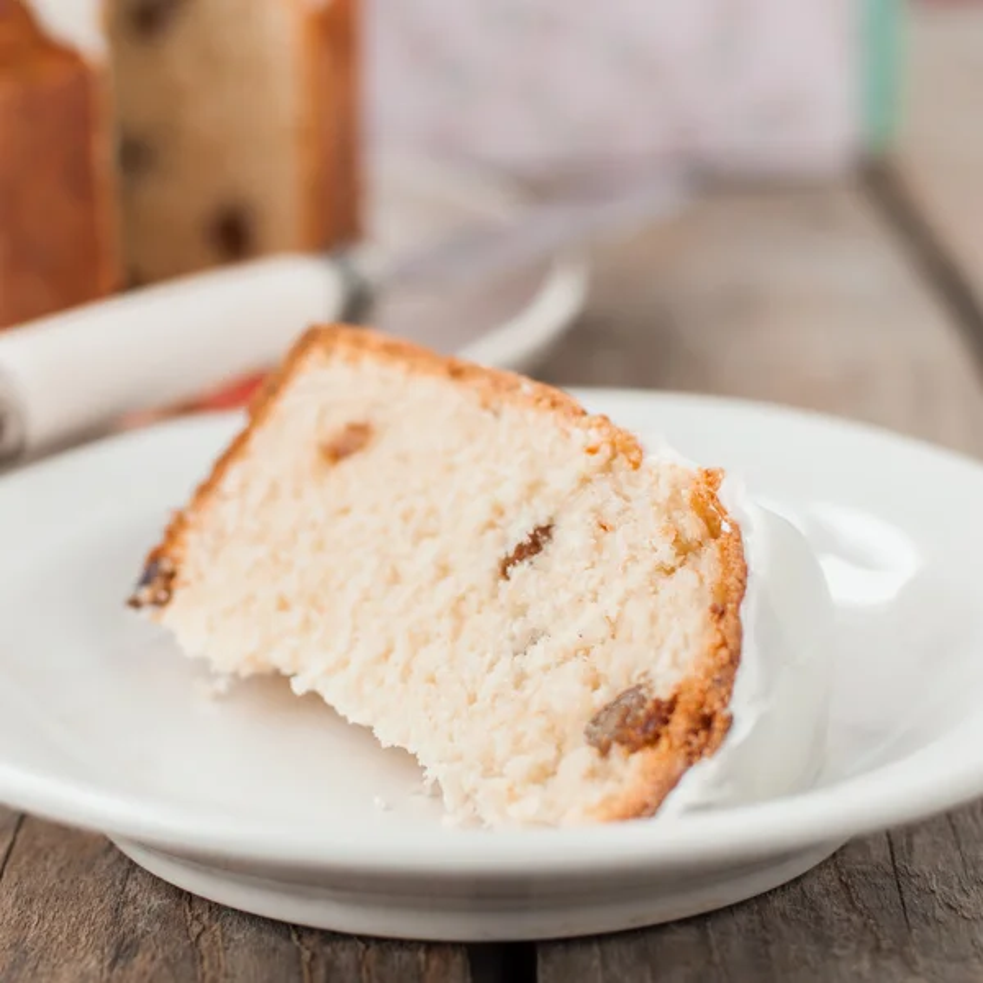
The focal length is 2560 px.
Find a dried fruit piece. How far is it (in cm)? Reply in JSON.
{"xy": [629, 721], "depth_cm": 40.0}
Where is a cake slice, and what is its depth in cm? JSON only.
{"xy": [466, 577], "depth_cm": 43.9}
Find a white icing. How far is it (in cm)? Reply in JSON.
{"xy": [770, 670], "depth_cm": 39.8}
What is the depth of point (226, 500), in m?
0.483
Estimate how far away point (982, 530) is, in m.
0.486
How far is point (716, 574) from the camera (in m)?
0.403
